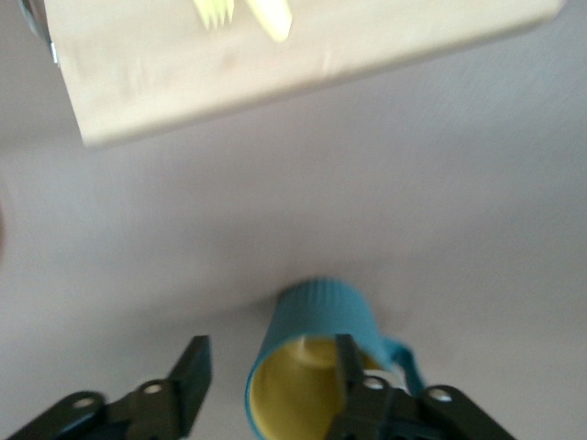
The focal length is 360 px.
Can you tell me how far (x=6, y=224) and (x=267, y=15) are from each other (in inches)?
10.47

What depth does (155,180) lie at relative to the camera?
10.68 inches

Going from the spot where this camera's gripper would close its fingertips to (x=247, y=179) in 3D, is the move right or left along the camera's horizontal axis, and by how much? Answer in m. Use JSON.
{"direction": "left", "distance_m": 0.025}

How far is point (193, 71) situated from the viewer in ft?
0.78

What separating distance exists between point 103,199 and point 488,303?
1.011 ft

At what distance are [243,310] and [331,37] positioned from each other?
0.21 m

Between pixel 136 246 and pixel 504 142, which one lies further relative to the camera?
pixel 136 246

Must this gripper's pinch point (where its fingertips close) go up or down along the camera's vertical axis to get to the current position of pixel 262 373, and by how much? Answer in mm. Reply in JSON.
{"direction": "down", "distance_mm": 35}

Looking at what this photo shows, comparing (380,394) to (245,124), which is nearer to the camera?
(380,394)

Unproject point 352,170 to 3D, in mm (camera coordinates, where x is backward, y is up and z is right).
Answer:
(-255, 36, 41)

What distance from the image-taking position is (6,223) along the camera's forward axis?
0.29 m

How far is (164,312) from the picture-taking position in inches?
11.41

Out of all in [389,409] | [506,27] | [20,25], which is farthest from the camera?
[20,25]

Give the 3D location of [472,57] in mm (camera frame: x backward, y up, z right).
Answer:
(-238, 111, 120)

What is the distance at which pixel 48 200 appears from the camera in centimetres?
28.3

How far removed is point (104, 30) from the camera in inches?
9.21

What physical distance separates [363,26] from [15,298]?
352 mm

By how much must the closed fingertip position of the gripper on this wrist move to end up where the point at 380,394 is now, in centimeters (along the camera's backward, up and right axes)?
(5.6, 0.7, 3.7)

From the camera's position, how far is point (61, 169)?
0.909ft

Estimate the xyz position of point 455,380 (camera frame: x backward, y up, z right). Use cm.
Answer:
(-27.7, -12.6, 12.6)

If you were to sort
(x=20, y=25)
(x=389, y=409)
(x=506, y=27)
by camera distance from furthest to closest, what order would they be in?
(x=20, y=25)
(x=506, y=27)
(x=389, y=409)

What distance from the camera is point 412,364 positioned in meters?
0.25

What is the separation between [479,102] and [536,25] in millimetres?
56

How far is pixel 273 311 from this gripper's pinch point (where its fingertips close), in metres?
0.12

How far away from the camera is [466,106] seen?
0.803 ft

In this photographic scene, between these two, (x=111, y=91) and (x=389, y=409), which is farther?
(x=111, y=91)

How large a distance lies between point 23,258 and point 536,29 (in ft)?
1.38
